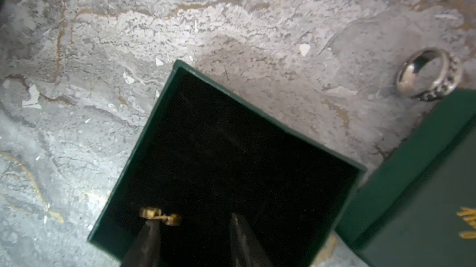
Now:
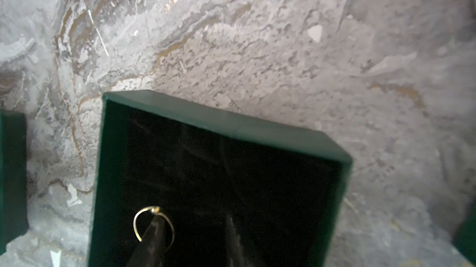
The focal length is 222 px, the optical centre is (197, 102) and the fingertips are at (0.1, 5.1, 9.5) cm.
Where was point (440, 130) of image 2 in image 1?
[350, 147]
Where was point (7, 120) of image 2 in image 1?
out of view
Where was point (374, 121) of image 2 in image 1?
[316, 126]
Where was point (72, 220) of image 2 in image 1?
[21, 122]
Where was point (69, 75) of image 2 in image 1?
out of view
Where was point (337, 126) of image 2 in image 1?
[293, 121]
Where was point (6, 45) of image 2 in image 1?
out of view
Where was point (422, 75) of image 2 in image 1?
[354, 107]
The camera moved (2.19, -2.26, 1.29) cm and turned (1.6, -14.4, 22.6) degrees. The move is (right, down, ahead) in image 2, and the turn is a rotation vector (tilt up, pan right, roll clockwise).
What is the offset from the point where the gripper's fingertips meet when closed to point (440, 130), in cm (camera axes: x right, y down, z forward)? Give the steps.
Same point in image 1: (350, 147)
Lens distortion: small
With the camera's turn undone = (350, 147) rotated by (-1.6, 14.4, -22.6) degrees = (461, 74)
Parallax in y = 74 − 130 = -56 px
Pixels from centre = 74 − 102 = -28 px
Depth = (focal length × move down − pixels from centre × move ahead) ÷ parallax = (222 × (-2.26) − (-28) × 1.29) ÷ (-56) = (-501.72 − (-36.12)) ÷ (-56) = -465.6 ÷ (-56) = 8.3 cm
Right of the camera = (x − centre x) × depth ÷ focal length = (440 − 197) × 8.3 ÷ 222 = 9.1 cm
Down from the camera = (y − centre y) × depth ÷ focal length = (130 − 102) × 8.3 ÷ 222 = 1.0 cm
Offset = (right, down, depth) − fingertips = (9.1, 1.0, 8.3) − (0.1, 5.1, 9.5) = (9.0, -4.1, -1.2) cm
Is that point where the fingertips would close? no
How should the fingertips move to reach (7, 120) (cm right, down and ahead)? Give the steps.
Same point in image 1: out of view, so can't triangulate
Depth by eye ≈ 13.7 cm
Right of the camera = (x − centre x) × depth ÷ focal length = (7 − 197) × 13.7 ÷ 222 = -11.7 cm
Down from the camera = (y − centre y) × depth ÷ focal length = (120 − 102) × 13.7 ÷ 222 = 1.1 cm
Offset = (right, down, depth) − fingertips = (-11.7, 1.1, 13.7) − (0.1, 5.1, 9.5) = (-11.8, -4.0, 4.2) cm
Is that point where the fingertips would close? no
